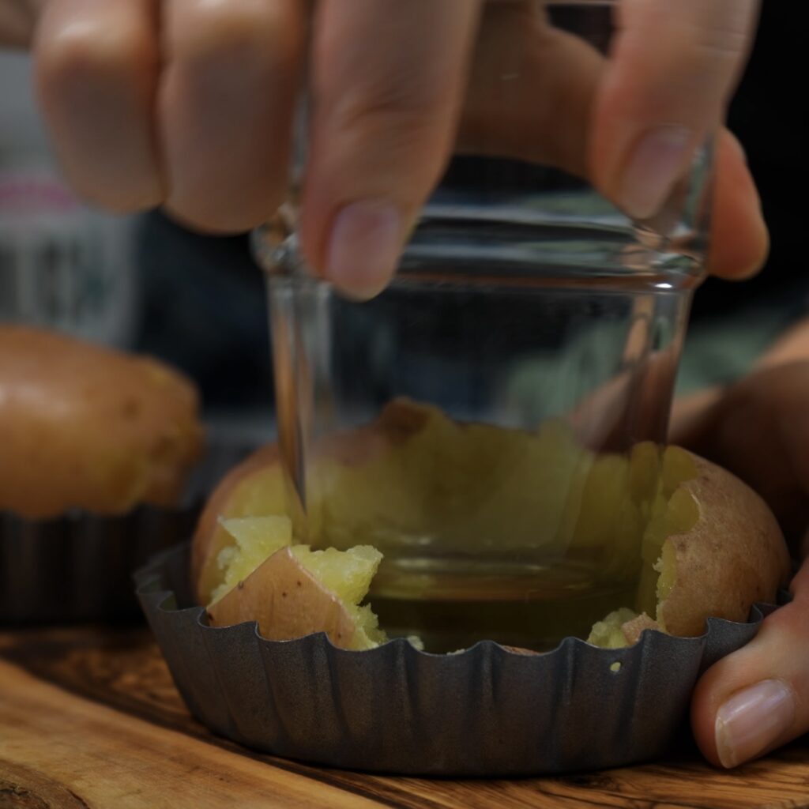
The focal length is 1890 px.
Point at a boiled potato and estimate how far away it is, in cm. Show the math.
Position in the image: (516, 509)
Endpoints: (221, 485), (783, 542)
Apparent size = sqrt((783 - 221)^2 + (542 - 485)^2) = 565 px
Real size ≈ 9.0 cm
Depth = focal length * real size / apparent size = 1890 * 9.0 / 565 = 30.1 cm
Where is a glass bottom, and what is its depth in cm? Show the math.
Position in the image: (494, 600)
Endpoints: (370, 603), (635, 598)
Apparent size = sqrt((635 - 370)^2 + (603 - 598)^2) = 265 px
Real size ≈ 4.1 cm
Depth = focal length * real size / apparent size = 1890 * 4.1 / 265 = 29.2 cm
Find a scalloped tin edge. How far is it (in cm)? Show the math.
Position in the image: (431, 694)
Endpoints: (174, 675), (683, 713)
Apparent size = sqrt((683 - 174)^2 + (713 - 675)^2) = 510 px
Real size ≈ 7.8 cm
Depth = focal length * real size / apparent size = 1890 * 7.8 / 510 = 28.9 cm
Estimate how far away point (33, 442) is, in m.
0.411
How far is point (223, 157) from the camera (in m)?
0.251
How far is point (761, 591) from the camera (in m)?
0.305
